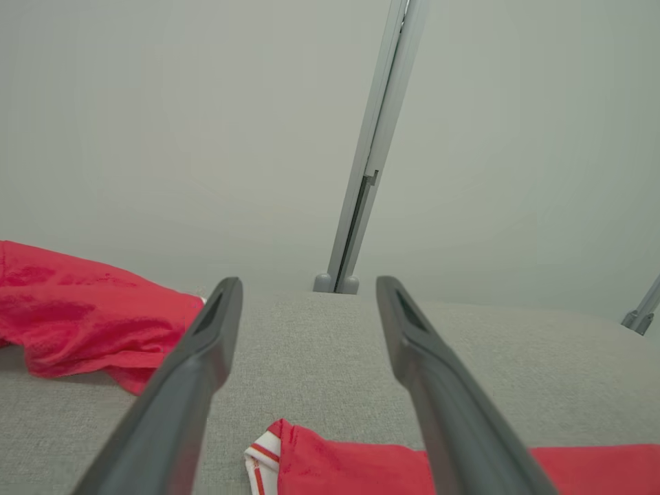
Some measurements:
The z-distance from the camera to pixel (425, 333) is 3in.
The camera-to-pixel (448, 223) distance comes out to 33in.
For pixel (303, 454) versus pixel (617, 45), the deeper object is pixel (617, 45).
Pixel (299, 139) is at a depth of 27in.
